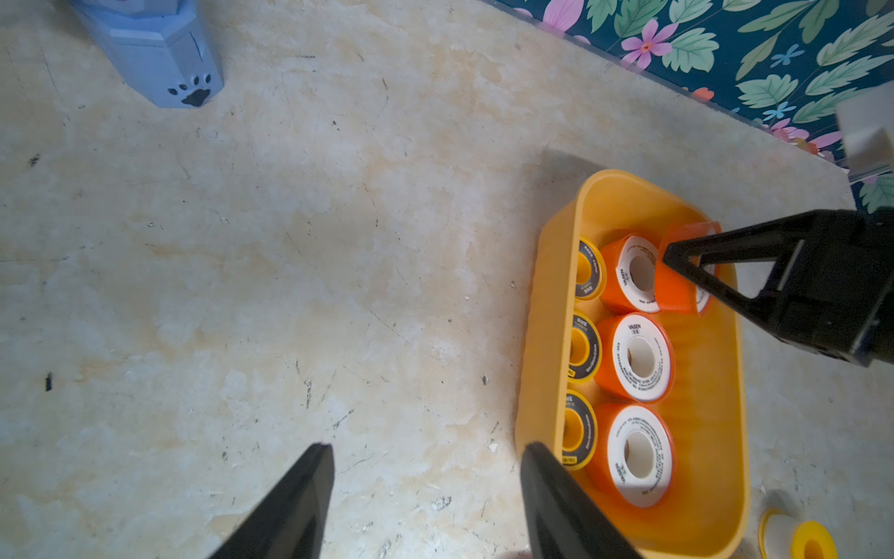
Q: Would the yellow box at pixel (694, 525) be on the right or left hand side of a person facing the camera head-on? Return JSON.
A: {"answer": "left"}
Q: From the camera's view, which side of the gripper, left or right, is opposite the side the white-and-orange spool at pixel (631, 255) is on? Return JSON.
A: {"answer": "left"}
